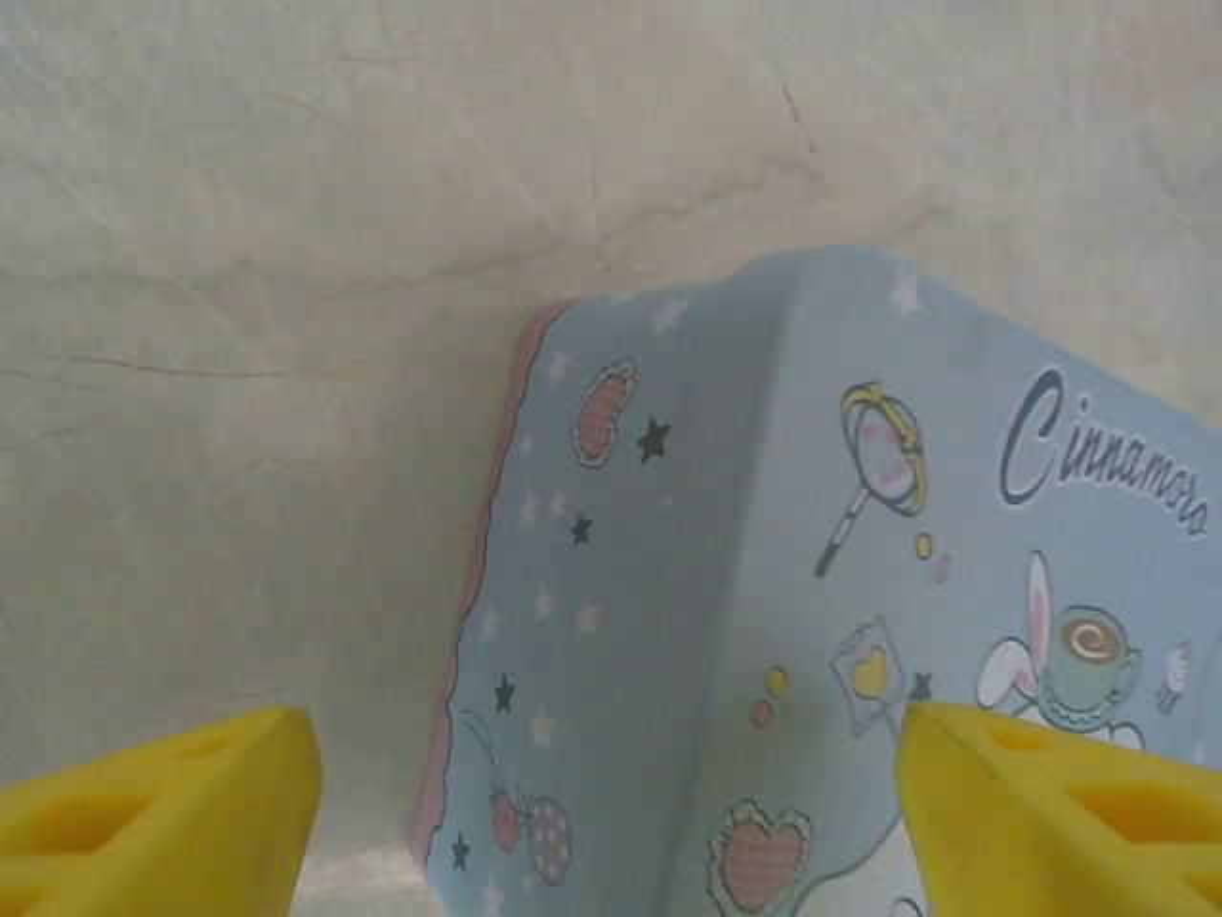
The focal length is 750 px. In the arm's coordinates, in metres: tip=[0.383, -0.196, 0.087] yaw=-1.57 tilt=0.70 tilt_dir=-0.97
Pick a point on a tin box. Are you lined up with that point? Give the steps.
Tin box: at (764, 575)
Going straight down, the gripper lands at: (606, 744)
Offset right in the picture: about 0.009 m
Offset up in the picture: about 0.023 m
Picture right, in the arm's axes = (cos(yaw), sin(yaw)) = (cos(-1.57), sin(-1.57)) = (0.001, -1.000)
Picture up, in the arm's axes = (-sin(yaw), cos(yaw)) = (1.000, 0.001)
Move = offset right * picture right + offset up * picture up = 0.009 * (0.001, -1.000) + 0.023 * (1.000, 0.001) = (0.023, -0.009) m
Target = tip + move = (0.383, -0.196) + (0.023, -0.009) = (0.406, -0.205) m
Distance to move = sqrt(0.023^2 + (-0.009)^2) = 0.025 m
Lined up (within 0.02 m)? 0.025 >= 0.02, so no
